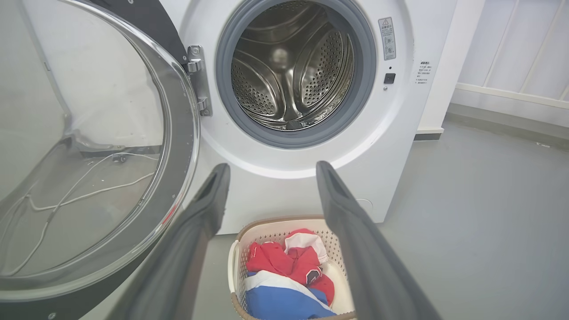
### Please verify whether the lens is less than 40 centimetres from the spot at (494, 166). Yes or no?
No

### Tell me if the spot at (277, 192) is beyond 100 centimetres from the camera. Yes or no?
No

### Tell me the distance between the camera and the spot at (397, 194).
Somewhere near 87.2 centimetres.

### Checking: how far is the spot at (338, 281) from my camera right now?
That's 57.0 centimetres.

### Which is closest to the camera between the spot at (323, 266) and the spot at (495, 67)?
Should be the spot at (323, 266).

### Depth estimate for the spot at (479, 26), please.
I'd say 140.1 centimetres.

